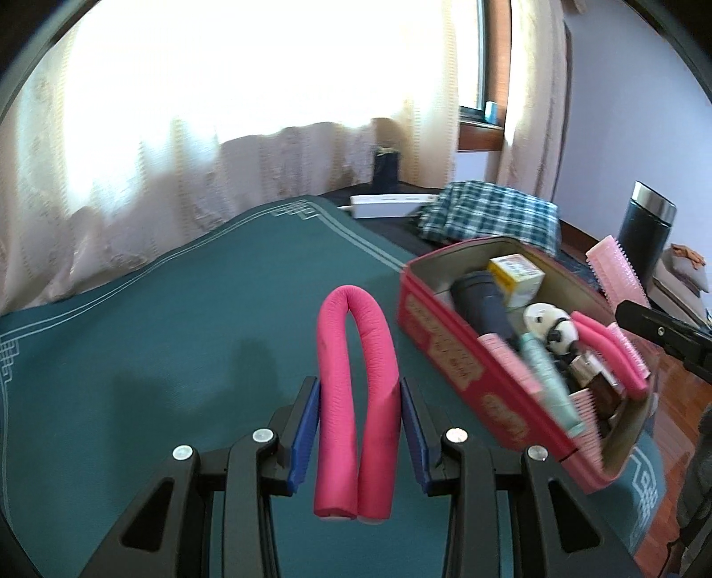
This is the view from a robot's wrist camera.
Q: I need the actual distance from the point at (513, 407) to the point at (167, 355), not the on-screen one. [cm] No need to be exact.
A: approx. 32 cm
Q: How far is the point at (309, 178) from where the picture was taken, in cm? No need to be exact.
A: approx. 51 cm
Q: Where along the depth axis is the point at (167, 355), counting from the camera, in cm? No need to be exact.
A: approx. 24 cm
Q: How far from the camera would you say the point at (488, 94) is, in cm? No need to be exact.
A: approx. 82 cm
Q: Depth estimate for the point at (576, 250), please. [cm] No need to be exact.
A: approx. 193 cm
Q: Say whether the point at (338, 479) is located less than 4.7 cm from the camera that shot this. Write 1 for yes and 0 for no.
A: 0
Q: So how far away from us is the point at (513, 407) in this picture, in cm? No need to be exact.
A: approx. 15 cm
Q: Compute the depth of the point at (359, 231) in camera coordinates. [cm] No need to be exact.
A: approx. 41 cm
